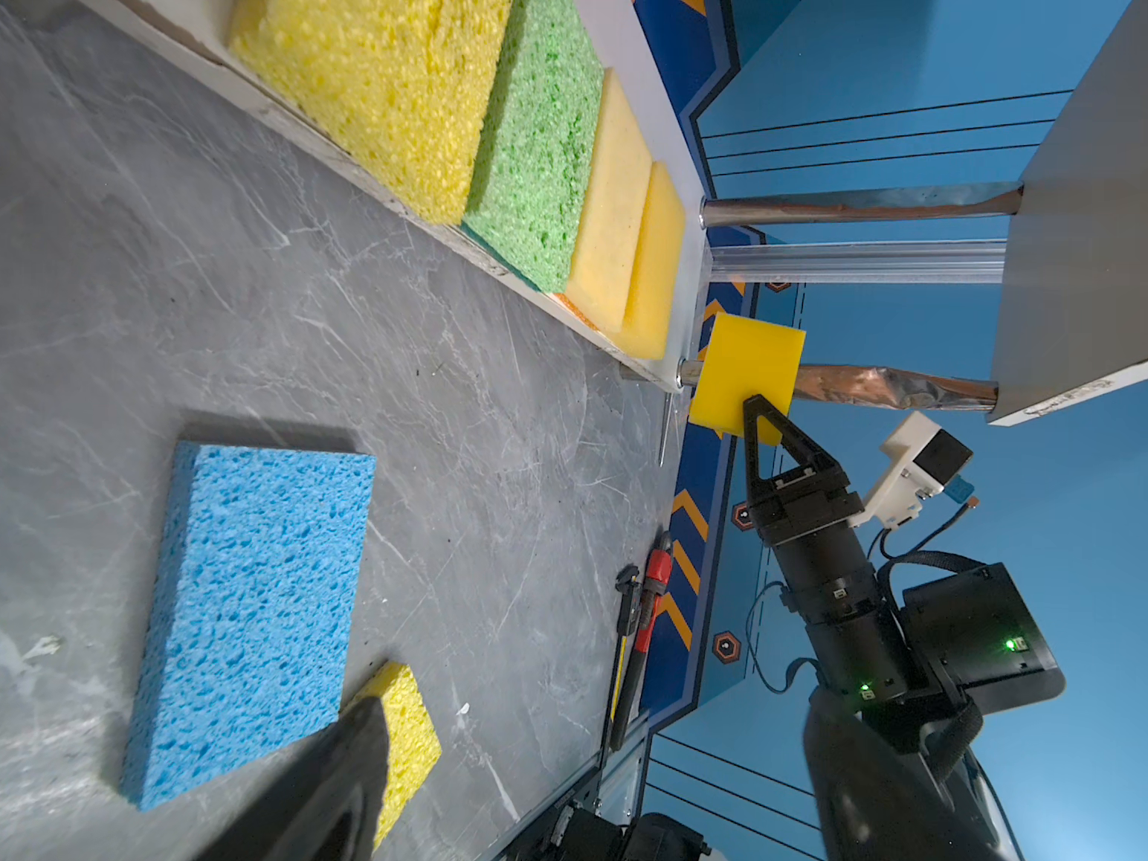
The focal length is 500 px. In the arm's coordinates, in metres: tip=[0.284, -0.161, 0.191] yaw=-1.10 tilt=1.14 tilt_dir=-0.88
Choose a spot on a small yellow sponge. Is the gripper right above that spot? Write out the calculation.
Small yellow sponge: pixel (598, 283)
Spot straight below the gripper: (104, 539)
Error right in the image ≈ 0.194 m
Error up in the image ≈ 0.077 m
Image right, in the arm's axes = (cos(yaw), sin(yaw)) = (cos(-1.10), sin(-1.10)) = (0.454, -0.891)
Image up, in the arm's axes = (-sin(yaw), cos(yaw)) = (0.891, 0.454)
Move = error right * image right + error up * image up = 0.194 * (0.454, -0.891) + 0.077 * (0.891, 0.454) = (0.157, -0.138) m
New position = tip + move = (0.284, -0.161) + (0.157, -0.138) = (0.441, -0.299) m
Length of the move = sqrt(0.157^2 + (-0.138)^2) = 0.209 m
Lined up (within 0.02 m)? 0.209 >= 0.02, so no
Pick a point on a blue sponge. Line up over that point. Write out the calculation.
Blue sponge: pixel (266, 512)
Spot straight below the gripper: (104, 539)
Error right in the image ≈ 0.042 m
Error up in the image ≈ -0.005 m (measured parallel to the ground, though from here the point appears above the landing spot)
Image right, in the arm's axes = (cos(yaw), sin(yaw)) = (cos(-1.10), sin(-1.10)) = (0.454, -0.891)
Image up, in the arm's axes = (-sin(yaw), cos(yaw)) = (0.891, 0.454)
Move = error right * image right + error up * image up = 0.042 * (0.454, -0.891) + (-0.005) * (0.891, 0.454) = (0.015, -0.040) m
New position = tip + move = (0.284, -0.161) + (0.015, -0.040) = (0.299, -0.201) m
Length of the move = sqrt(0.015^2 + (-0.040)^2) = 0.043 m
Lined up before the move (within 0.02 m)? 0.043 >= 0.02, so no
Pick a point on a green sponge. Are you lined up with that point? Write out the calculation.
Green sponge: pixel (539, 128)
Spot straight below the gripper: (104, 539)
Error right in the image ≈ 0.140 m
Error up in the image ≈ 0.138 m
Image right, in the arm's axes = (cos(yaw), sin(yaw)) = (cos(-1.10), sin(-1.10)) = (0.454, -0.891)
Image up, in the arm's axes = (-sin(yaw), cos(yaw)) = (0.891, 0.454)
Move = error right * image right + error up * image up = 0.140 * (0.454, -0.891) + 0.138 * (0.891, 0.454) = (0.187, -0.062) m
New position = tip + move = (0.284, -0.161) + (0.187, -0.062) = (0.471, -0.223) m
Length of the move = sqrt(0.187^2 + (-0.062)^2) = 0.197 m
Lined up (within 0.02 m)? 0.197 >= 0.02, so no
